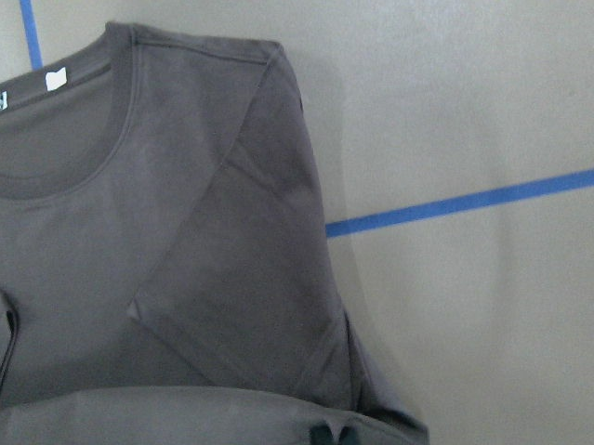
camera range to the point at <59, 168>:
0.334 m.
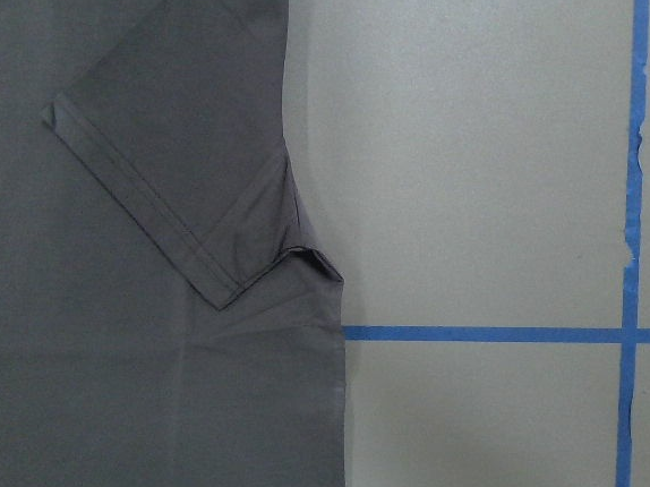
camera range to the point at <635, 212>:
0.337 m.
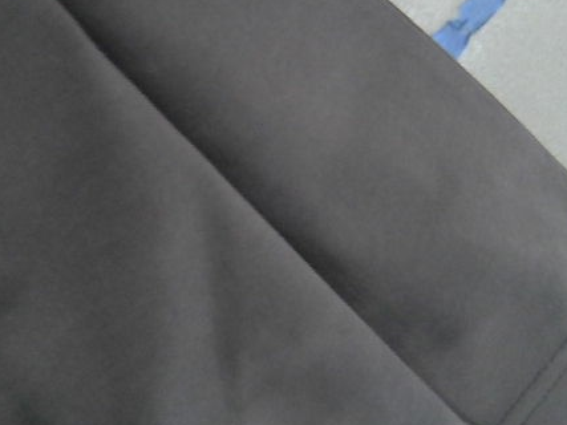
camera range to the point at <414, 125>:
0.166 m.
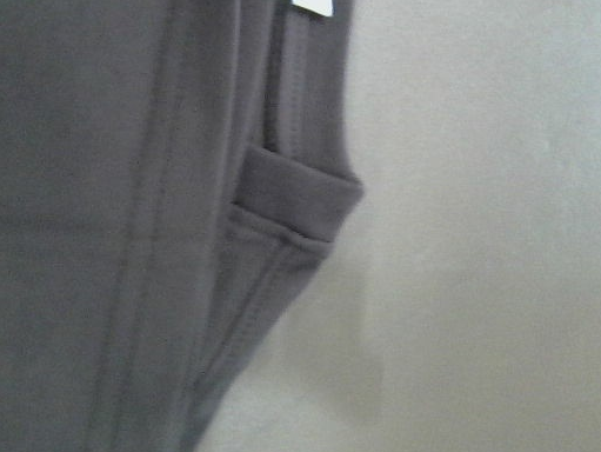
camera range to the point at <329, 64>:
0.153 m.
